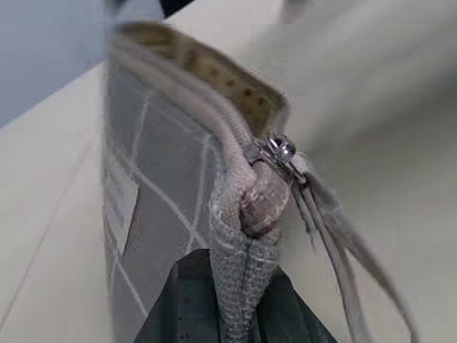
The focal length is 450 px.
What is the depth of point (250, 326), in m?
0.07
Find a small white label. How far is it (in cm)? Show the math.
Location: (121, 189)
Edges: (120, 165), (120, 254)
Size in pixels = 254 - 165 = 89 px
Actual size ~ 3.4 cm
Distance from the camera = focal length * actual size / size in pixels = 450 * 3.4 / 89 = 17.2 cm
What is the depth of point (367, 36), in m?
0.28
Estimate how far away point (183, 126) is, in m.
0.12
